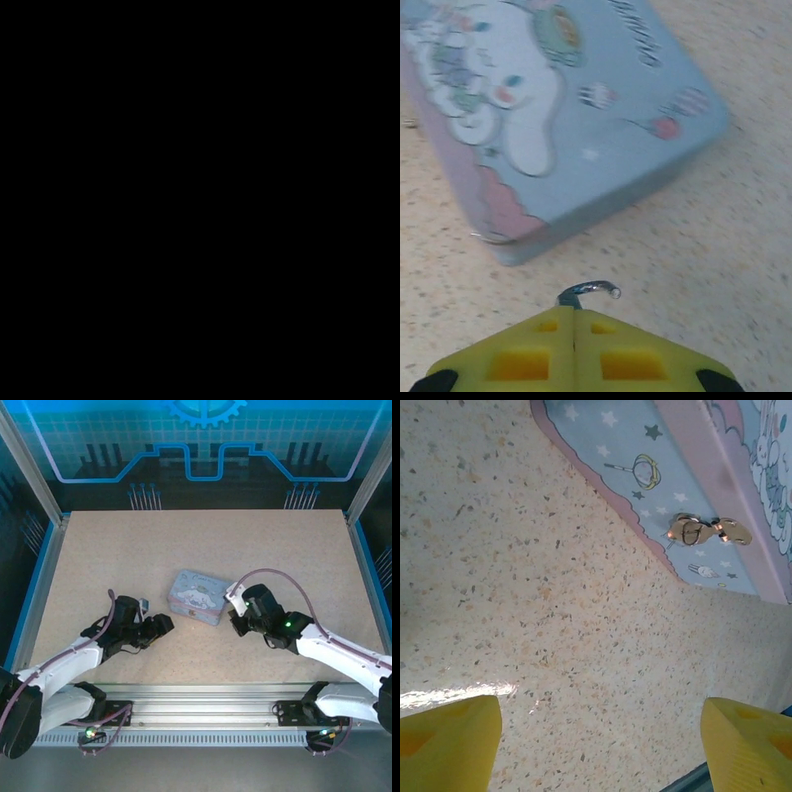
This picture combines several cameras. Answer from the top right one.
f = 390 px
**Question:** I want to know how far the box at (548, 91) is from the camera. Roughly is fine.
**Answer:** Maybe 175mm.

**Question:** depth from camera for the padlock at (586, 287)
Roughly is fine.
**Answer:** Maybe 219mm.

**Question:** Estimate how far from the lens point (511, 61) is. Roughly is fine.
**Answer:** Approximately 177mm.

